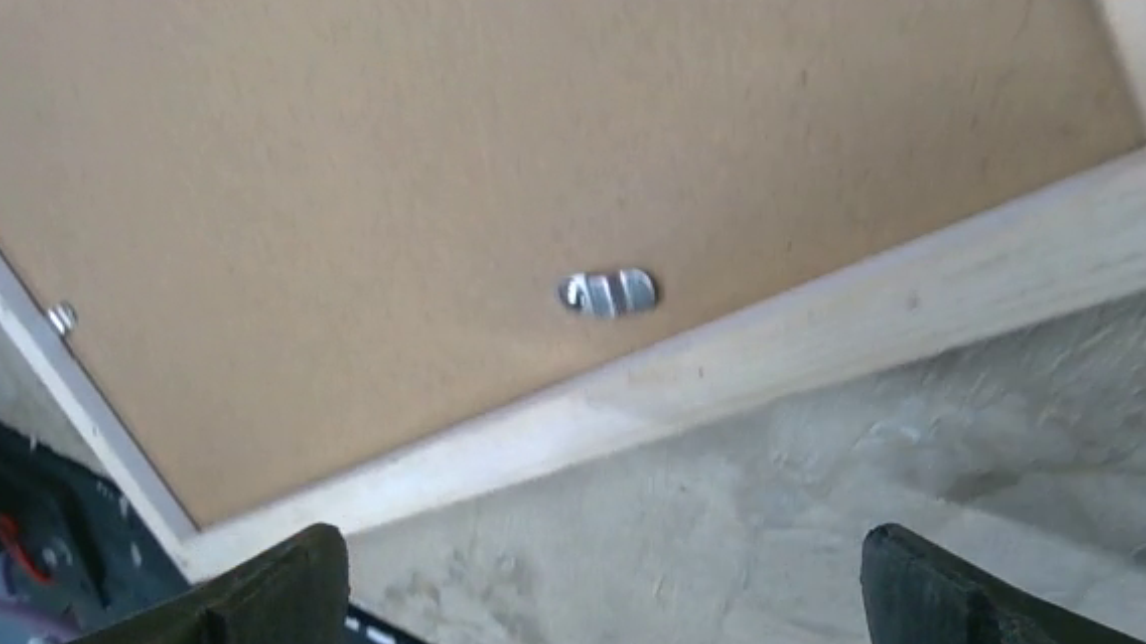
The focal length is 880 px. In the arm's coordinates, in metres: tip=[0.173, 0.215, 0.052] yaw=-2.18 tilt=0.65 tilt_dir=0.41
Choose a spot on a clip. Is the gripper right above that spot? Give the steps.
Clip: pixel (607, 288)
Going straight down, the gripper lands at: (713, 437)
Offset right in the picture ≈ -0.023 m
Offset up in the picture ≈ 0.029 m
Picture right, in the arm's axes = (cos(yaw), sin(yaw)) = (cos(-2.18), sin(-2.18)) = (-0.572, -0.820)
Picture up, in the arm's axes = (-sin(yaw), cos(yaw)) = (0.820, -0.572)
Move = offset right · picture right + offset up · picture up = -0.023 · (-0.572, -0.820) + 0.029 · (0.820, -0.572) = (0.037, 0.002) m
New position = tip + move = (0.173, 0.215) + (0.037, 0.002) = (0.210, 0.217) m
Distance to move = √(0.037² + 0.002²) = 0.037 m
Lined up (within 0.02 m)? 0.037 ≥ 0.02, so no
